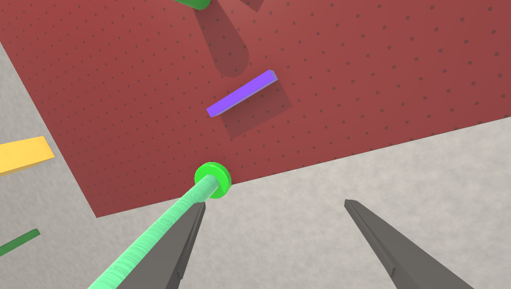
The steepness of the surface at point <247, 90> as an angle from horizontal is 1 degree.
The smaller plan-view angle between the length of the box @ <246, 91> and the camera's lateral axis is 30 degrees.
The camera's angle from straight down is 22 degrees.
